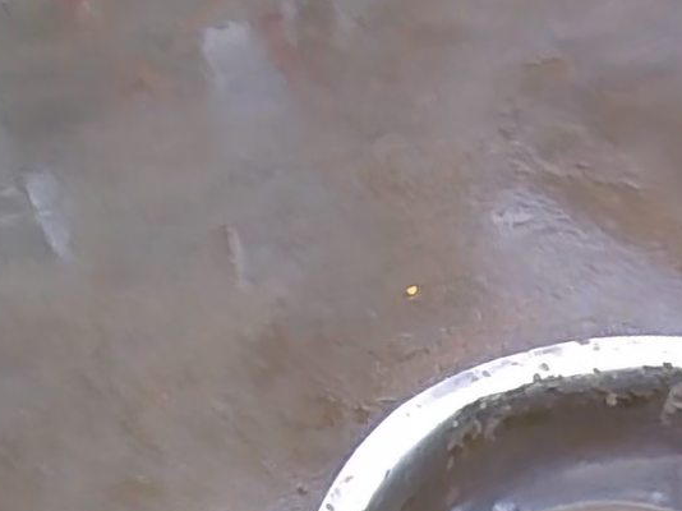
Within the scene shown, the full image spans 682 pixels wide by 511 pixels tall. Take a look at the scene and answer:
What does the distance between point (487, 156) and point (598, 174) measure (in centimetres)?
13.5

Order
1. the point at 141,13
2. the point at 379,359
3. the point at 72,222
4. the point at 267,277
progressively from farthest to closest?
the point at 141,13 > the point at 72,222 > the point at 267,277 > the point at 379,359

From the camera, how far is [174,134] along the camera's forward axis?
1.144m

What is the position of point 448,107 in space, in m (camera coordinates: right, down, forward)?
(0.143, -0.194, 1.113)

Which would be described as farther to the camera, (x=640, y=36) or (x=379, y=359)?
(x=640, y=36)

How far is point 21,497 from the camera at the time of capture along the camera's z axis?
698 mm

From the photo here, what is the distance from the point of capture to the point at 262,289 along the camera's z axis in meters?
0.869

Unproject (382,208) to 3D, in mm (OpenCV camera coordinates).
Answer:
(49, -54, 978)

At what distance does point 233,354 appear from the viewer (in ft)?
2.657

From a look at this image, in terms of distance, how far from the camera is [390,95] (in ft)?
3.781

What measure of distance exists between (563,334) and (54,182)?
63.6cm

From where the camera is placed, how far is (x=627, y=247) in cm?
88.7

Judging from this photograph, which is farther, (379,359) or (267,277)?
(267,277)

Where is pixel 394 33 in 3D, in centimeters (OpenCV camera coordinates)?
(8.3, -34.1, 130.6)

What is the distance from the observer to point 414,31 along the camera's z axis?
131.1cm

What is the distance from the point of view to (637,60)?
1192 mm

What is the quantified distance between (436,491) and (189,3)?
1051 mm

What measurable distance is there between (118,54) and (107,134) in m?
0.225

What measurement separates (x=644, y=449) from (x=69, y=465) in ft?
1.534

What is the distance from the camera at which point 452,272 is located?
870 mm

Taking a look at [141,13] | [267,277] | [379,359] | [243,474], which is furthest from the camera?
[141,13]

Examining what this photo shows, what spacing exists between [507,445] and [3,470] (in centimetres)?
42.7

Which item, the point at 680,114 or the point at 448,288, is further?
the point at 680,114
